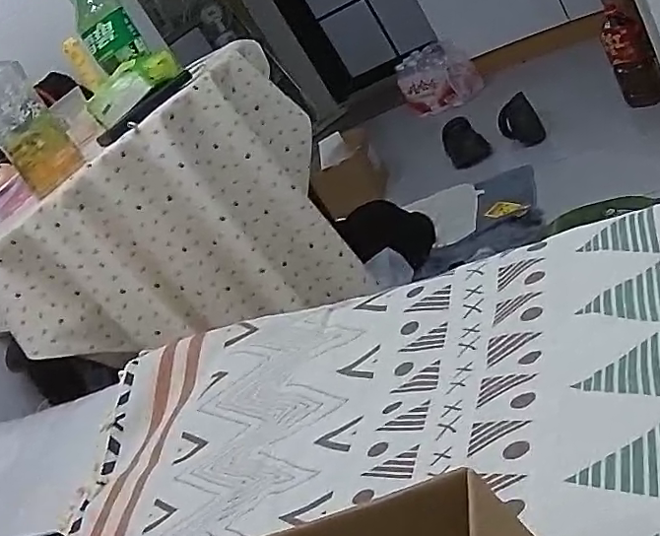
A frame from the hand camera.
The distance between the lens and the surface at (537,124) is 79 inches.
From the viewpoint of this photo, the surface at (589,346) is 19 inches away.
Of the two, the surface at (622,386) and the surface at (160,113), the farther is the surface at (160,113).
